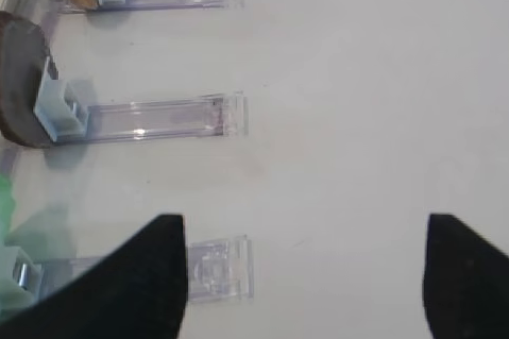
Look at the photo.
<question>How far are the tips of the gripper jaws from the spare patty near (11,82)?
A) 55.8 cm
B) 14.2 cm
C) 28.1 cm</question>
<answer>C)</answer>
